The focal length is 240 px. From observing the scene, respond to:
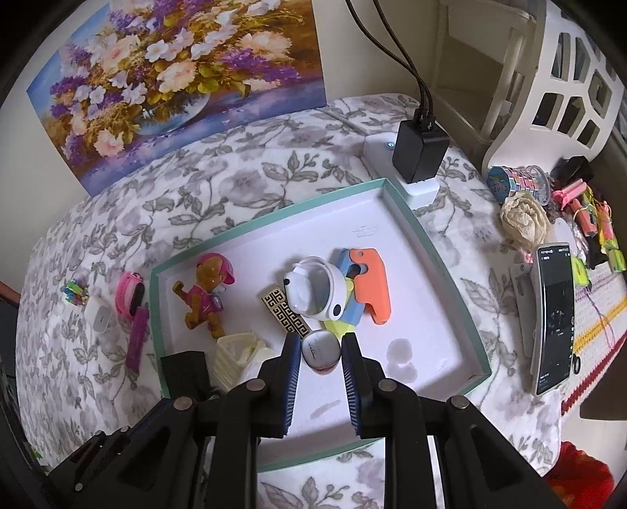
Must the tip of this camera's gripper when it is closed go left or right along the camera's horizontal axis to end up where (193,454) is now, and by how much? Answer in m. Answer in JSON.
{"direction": "left", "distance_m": 0.038}

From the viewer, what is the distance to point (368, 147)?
281 mm

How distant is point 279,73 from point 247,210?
0.851 ft

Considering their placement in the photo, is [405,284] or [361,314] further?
[405,284]

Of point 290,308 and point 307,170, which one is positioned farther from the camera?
point 307,170

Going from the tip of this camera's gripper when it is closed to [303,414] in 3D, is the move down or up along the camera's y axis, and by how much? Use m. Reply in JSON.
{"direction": "down", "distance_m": 0.088}

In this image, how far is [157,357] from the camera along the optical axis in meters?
0.195

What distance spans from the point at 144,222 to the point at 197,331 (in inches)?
8.36

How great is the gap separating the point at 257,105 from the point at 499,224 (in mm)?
429

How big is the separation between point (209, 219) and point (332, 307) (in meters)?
0.205

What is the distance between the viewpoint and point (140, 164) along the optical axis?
36.7 cm

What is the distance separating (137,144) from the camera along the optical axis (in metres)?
0.327

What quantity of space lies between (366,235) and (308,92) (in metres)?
0.298

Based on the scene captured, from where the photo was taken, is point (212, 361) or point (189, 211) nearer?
point (212, 361)

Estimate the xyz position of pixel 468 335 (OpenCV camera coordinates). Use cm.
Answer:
(14.1, 5.6, 18.9)

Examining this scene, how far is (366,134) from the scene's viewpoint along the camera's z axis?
312 millimetres

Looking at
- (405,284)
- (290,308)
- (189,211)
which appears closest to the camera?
(290,308)

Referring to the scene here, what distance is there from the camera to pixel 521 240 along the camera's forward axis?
0.216 m

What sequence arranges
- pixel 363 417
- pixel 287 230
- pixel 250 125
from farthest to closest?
pixel 250 125 > pixel 287 230 > pixel 363 417

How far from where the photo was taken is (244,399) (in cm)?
6.8

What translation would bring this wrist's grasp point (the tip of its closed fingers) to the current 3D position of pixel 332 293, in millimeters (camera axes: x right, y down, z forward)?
(10, -23, 58)

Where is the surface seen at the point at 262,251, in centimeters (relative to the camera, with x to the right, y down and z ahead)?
(-6.0, -2.6, 25.7)

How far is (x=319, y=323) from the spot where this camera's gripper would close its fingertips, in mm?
88

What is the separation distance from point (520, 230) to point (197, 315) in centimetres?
36.8

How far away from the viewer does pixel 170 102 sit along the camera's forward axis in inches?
11.20

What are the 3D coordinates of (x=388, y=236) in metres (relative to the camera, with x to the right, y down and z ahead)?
(0.077, -0.042, 0.251)

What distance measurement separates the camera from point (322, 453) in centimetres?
16.3
